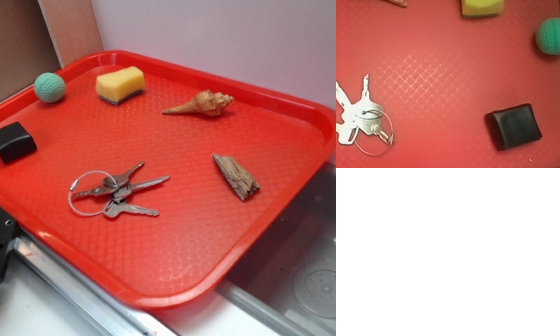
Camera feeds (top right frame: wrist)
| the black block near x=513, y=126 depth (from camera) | 27.1 centimeters |
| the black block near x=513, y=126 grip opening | 4.8 centimeters |
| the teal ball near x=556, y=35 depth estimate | 27.0 centimeters |
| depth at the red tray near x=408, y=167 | 29.2 centimeters |
